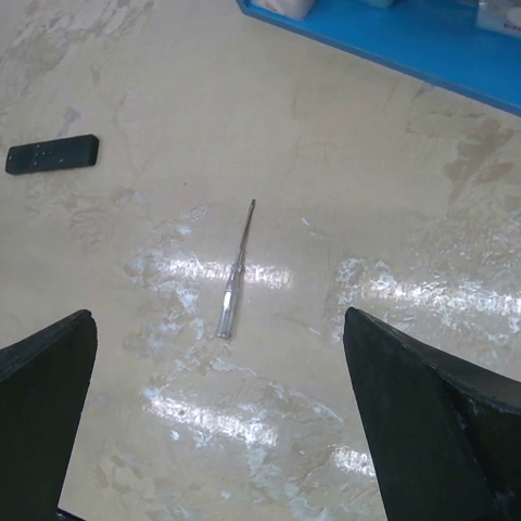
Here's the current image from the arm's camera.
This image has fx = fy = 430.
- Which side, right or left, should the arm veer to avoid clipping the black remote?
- Right
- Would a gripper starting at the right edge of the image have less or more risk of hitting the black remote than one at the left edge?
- Less
